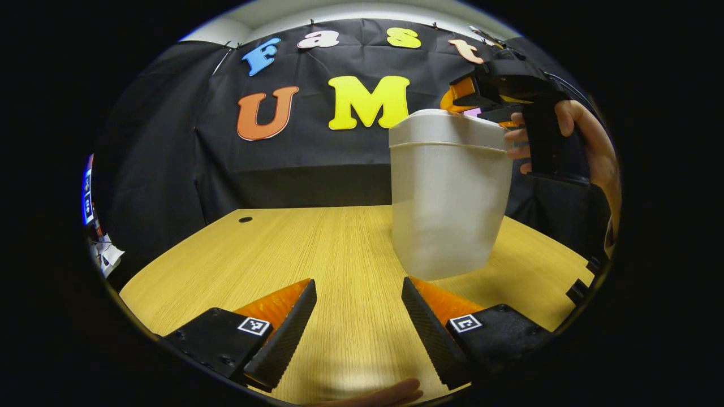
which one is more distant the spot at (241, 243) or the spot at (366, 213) the spot at (366, 213)
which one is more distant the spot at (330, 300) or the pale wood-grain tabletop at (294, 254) the pale wood-grain tabletop at (294, 254)
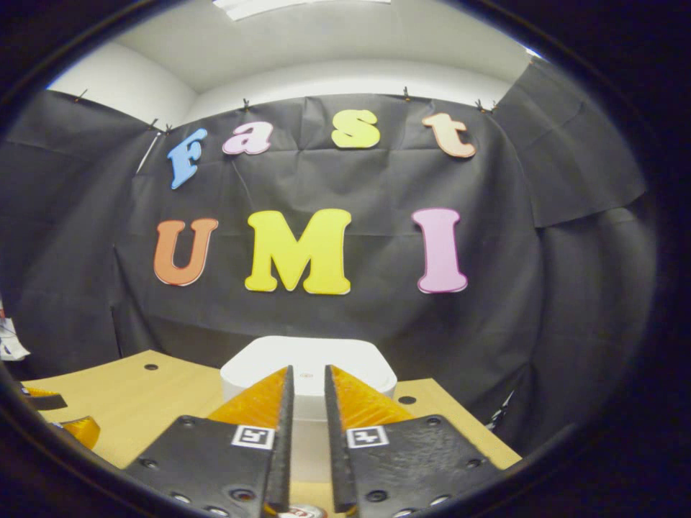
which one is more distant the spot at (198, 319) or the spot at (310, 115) the spot at (310, 115)
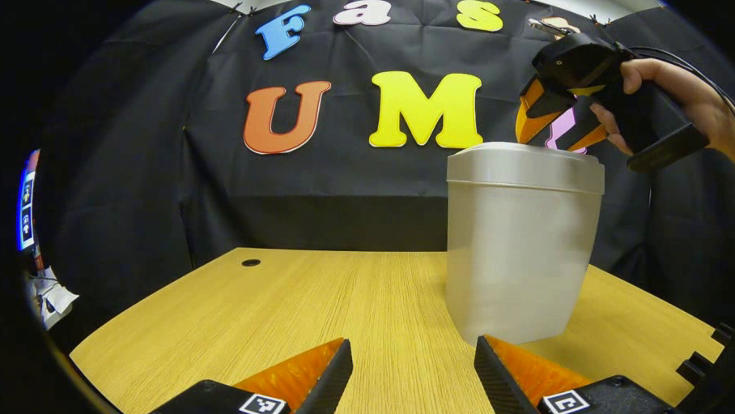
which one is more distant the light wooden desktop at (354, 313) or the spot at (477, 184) the light wooden desktop at (354, 313)
